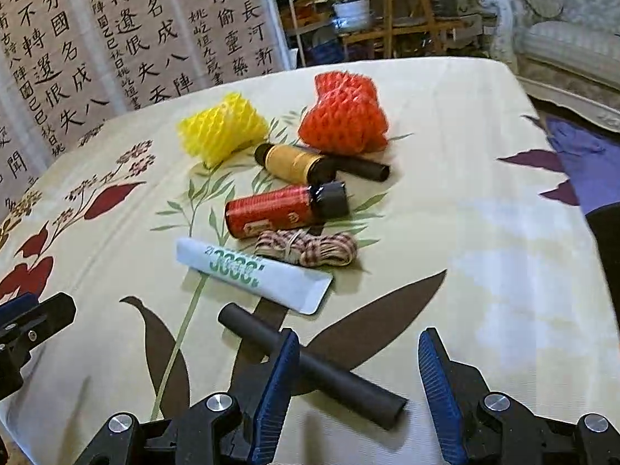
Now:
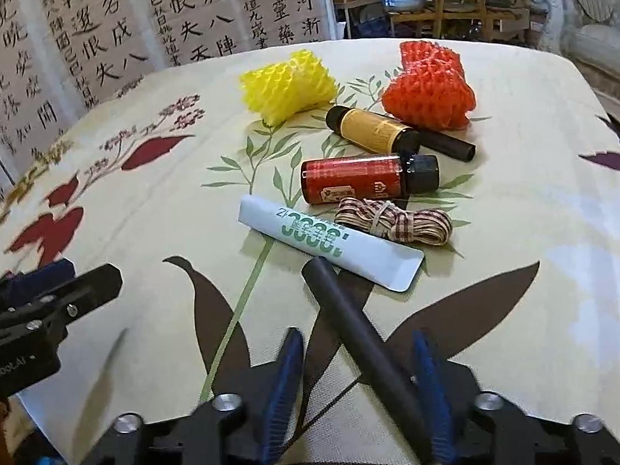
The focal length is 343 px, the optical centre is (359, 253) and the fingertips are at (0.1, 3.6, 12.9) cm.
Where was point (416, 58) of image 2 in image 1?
[327, 89]
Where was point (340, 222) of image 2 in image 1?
[258, 254]
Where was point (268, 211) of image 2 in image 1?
[198, 250]
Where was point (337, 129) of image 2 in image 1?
[264, 165]
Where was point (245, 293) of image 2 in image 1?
[184, 324]
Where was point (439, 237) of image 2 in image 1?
[344, 258]
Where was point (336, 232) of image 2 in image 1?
[254, 264]
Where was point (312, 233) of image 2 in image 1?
[233, 267]
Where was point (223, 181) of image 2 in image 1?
[168, 224]
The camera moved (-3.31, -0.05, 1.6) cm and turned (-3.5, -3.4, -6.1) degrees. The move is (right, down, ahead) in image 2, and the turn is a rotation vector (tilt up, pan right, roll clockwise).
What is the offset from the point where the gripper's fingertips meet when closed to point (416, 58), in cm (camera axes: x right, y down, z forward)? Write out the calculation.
Match in image 1: (327, 89)
Lens distortion: too large to triangulate
Estimated depth ≈ 19.3 cm
Right of the camera ≈ 3.6 cm
Down from the camera ≈ -12.6 cm
Offset = (right, down, depth) − fingertips = (3.6, -12.6, 19.3) − (0.1, 3.6, 12.9) = (3.5, -16.2, 6.4) cm
Between the fingers? no
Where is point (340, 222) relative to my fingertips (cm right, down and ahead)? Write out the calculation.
Match in image 1: (258, 254)
Lens distortion: small
With the camera's turn undone = (258, 254) rotated by (3.5, 3.4, 6.1) degrees = (281, 224)
Disparity in x = 281 − 340 = -59 px
Pixels from centre = 281 − 359 = -78 px
Depth = (focal length × move right − pixels from centre × move ahead) / disparity = (343 × (-3.31) − (-78) × 1.6) / (-59) = (-1135.33 − (-124.8)) / (-59) = -1010.53 / (-59) = 17.1 cm
Right of the camera = (x − centre x) × depth / focal length = (340 − 359) × 17.1 / 343 = -0.9 cm
Down from the camera = (y − centre y) × depth / focal length = (222 − 253) × 17.1 / 343 = -1.5 cm
Offset = (right, down, depth) − fingertips = (-0.9, -1.5, 17.1) − (0.1, 3.6, 12.9) = (-1.0, -5.1, 4.2) cm
Between the fingers? no
